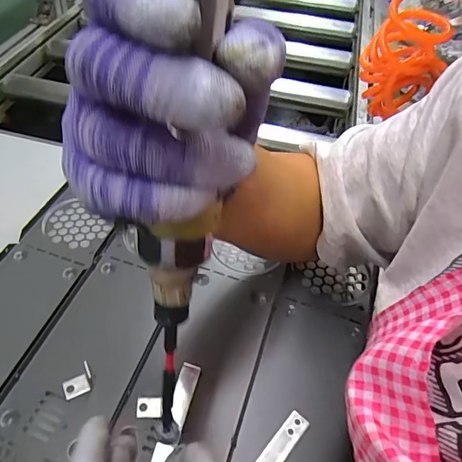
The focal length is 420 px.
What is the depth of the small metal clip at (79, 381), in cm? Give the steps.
Opposite edges: (62, 388), (91, 375)
Physical size ≈ 2.7 cm
Apparent size = √((91 - 62)² + (388 - 375)²) = 32 px
Distance from the camera = focal length · physical size / apparent size = 420 · 2.7 / 32 = 35.4 cm
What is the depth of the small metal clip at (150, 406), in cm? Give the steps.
Opposite edges: (136, 408), (161, 408)
Physical size ≈ 2.1 cm
Apparent size = 161 - 136 = 25 px
Distance from the camera = focal length · physical size / apparent size = 420 · 2.1 / 25 = 35.3 cm
